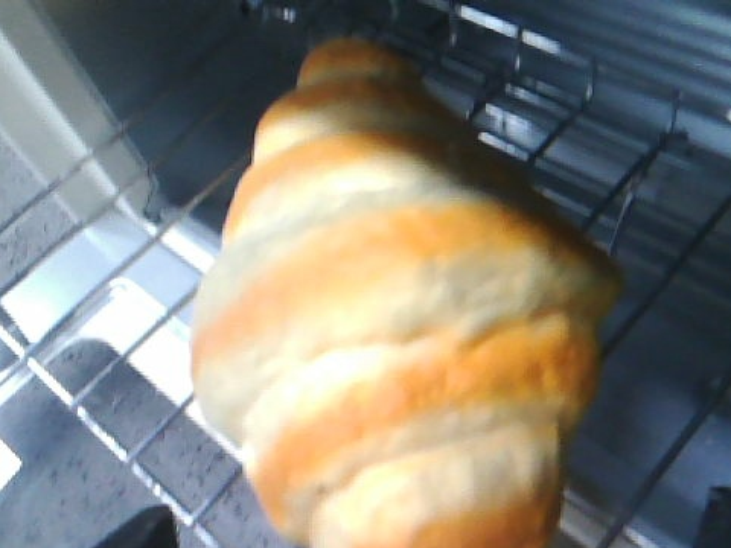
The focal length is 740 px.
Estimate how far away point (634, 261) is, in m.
0.235
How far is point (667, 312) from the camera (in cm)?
22.4
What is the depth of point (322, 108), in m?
0.157
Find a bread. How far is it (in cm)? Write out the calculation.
Location: (401, 308)
Edges: (196, 313), (563, 444)
Size in the image = sqrt((563 - 196)**2 + (444 - 313)**2) = 390 px
True size ~ 7.2 cm
Distance from the camera = focal length * true size / size in the image = 740 * 7.2 / 390 = 13.7 cm
